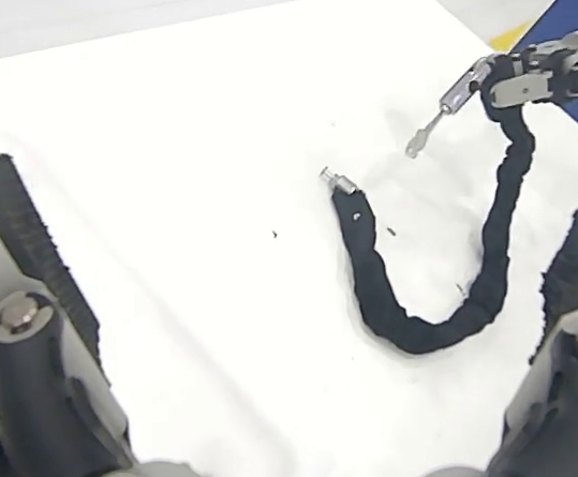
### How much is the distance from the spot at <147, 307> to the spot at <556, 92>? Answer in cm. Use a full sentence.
From the spot at <147, 307> to the spot at <556, 92> it is 36.8 cm.

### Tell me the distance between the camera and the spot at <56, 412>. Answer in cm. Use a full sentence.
The spot at <56, 412> is at a depth of 7.2 cm.

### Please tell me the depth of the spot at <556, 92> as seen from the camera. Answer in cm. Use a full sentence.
The camera sees the spot at <556, 92> at a depth of 41.6 cm.

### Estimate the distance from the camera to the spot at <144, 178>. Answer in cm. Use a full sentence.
In this image, the depth of the spot at <144, 178> is roughly 38.9 cm.

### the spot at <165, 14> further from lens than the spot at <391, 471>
yes

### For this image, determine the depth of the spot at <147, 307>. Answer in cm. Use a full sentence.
The distance from the camera to the spot at <147, 307> is 33.5 cm.

